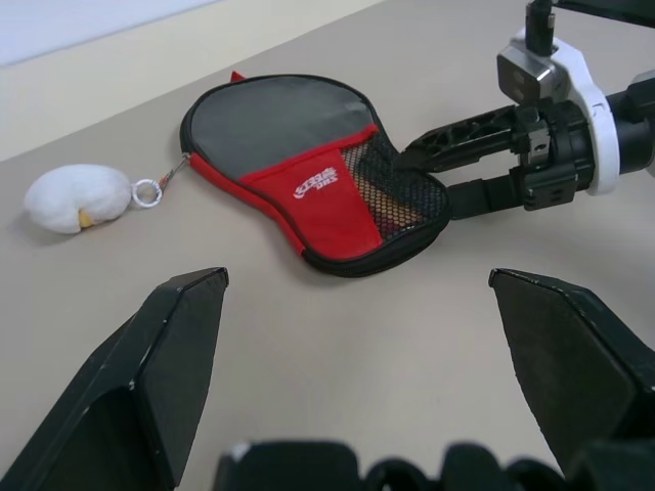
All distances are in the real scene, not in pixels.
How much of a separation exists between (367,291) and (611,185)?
0.509 feet

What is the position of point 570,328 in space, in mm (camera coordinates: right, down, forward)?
(44, 15, 72)

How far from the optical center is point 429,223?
0.278 meters

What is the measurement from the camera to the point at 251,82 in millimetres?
417

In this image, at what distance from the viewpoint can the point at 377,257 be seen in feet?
0.875

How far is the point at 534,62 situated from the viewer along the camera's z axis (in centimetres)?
24.7

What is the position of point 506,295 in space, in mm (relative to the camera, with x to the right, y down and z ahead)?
(43, 12, 98)

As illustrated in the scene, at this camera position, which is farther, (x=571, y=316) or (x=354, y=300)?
(x=354, y=300)

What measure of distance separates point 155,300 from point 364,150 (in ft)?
0.964

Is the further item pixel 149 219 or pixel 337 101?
pixel 337 101

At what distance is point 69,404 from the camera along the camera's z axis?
0.057m

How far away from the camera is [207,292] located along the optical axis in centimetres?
8.9

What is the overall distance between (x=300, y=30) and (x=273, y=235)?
1.193 ft

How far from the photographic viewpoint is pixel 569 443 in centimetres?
7.1

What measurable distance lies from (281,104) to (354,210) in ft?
0.523

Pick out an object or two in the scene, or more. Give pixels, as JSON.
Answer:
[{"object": "mesh pocket", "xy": [394, 199]}]

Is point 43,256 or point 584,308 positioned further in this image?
point 43,256

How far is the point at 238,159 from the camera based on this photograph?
32.9 cm
